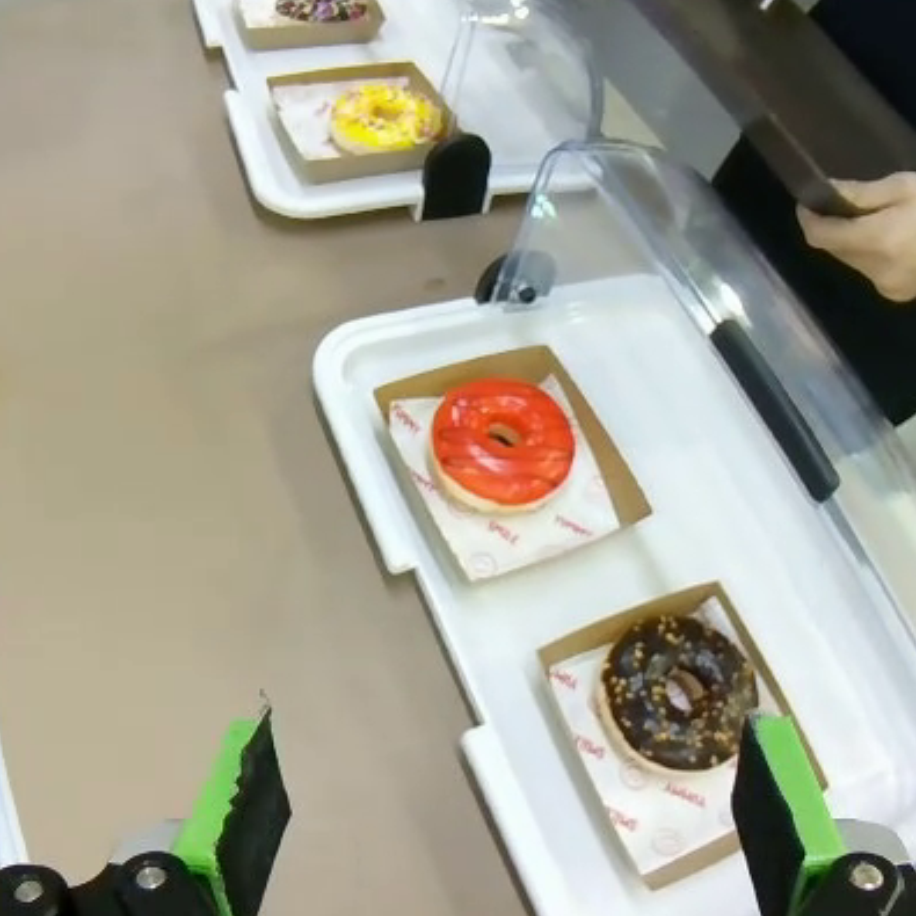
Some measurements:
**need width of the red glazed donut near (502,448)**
8.7 centimetres

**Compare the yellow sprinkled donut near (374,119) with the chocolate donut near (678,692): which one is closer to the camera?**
the chocolate donut

